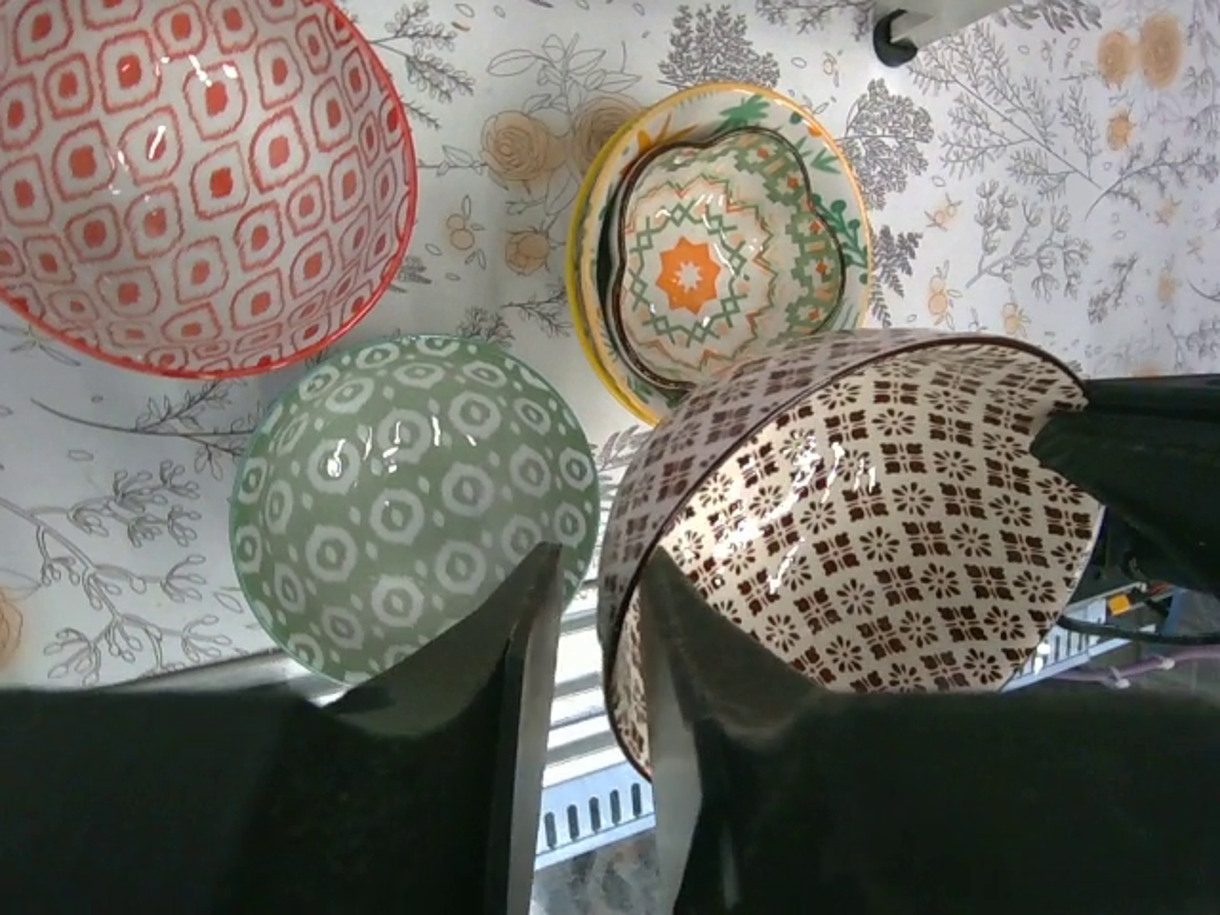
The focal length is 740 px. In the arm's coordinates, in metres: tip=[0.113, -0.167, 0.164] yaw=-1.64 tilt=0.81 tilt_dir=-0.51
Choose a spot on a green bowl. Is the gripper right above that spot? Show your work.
Green bowl: at (410, 496)
Where the gripper would land: (445, 460)
Offset right in the picture ≈ -0.012 m
Offset up in the picture ≈ -0.014 m
Picture right, in the arm's axes = (cos(yaw), sin(yaw)) = (cos(-1.64), sin(-1.64)) = (-0.069, -0.998)
Picture up, in the arm's axes = (-sin(yaw), cos(yaw)) = (0.998, -0.069)
Move = offset right · picture right + offset up · picture up = -0.012 · (-0.069, -0.998) + (-0.014) · (0.998, -0.069) = (-0.013, 0.013) m
Goal = tip + move = (0.113, -0.167) + (-0.013, 0.013) = (0.100, -0.154) m
Length of the move = √((-0.013)² + 0.013²) = 0.018 m
Lined up (within 0.02 m)? 0.018 < 0.02, so yes
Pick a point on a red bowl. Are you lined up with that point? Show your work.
Red bowl: at (193, 172)
Where the gripper would land: (445, 460)
Offset right in the picture ≈ -0.077 m
Offset up in the picture ≈ 0.098 m
Picture right, in the arm's axes = (cos(yaw), sin(yaw)) = (cos(-1.64), sin(-1.64)) = (-0.069, -0.998)
Picture up, in the arm's axes = (-sin(yaw), cos(yaw)) = (0.998, -0.069)
Move = offset right · picture right + offset up · picture up = -0.077 · (-0.069, -0.998) + 0.098 · (0.998, -0.069) = (0.103, 0.070) m
Goal = tip + move = (0.113, -0.167) + (0.103, 0.070) = (0.216, -0.097) m
Length of the move = √(0.103² + 0.070²) = 0.125 m
Lined up (within 0.02 m)? 0.125 ≥ 0.02, so no
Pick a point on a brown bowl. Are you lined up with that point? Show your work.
Brown bowl: at (858, 517)
Where the gripper would land: (445, 460)
Offset right in the picture ≈ 0.080 m
Offset up in the picture ≈ -0.001 m
Picture right, in the arm's axes = (cos(yaw), sin(yaw)) = (cos(-1.64), sin(-1.64)) = (-0.069, -0.998)
Picture up, in the arm's axes = (-sin(yaw), cos(yaw)) = (0.998, -0.069)
Move = offset right · picture right + offset up · picture up = 0.080 · (-0.069, -0.998) + (-0.001) · (0.998, -0.069) = (-0.007, -0.080) m
Goal = tip + move = (0.113, -0.167) + (-0.007, -0.080) = (0.106, -0.247) m
Length of the move = √((-0.007)² + (-0.080)²) = 0.080 m
Lined up (within 0.02 m)? 0.080 ≥ 0.02, so no
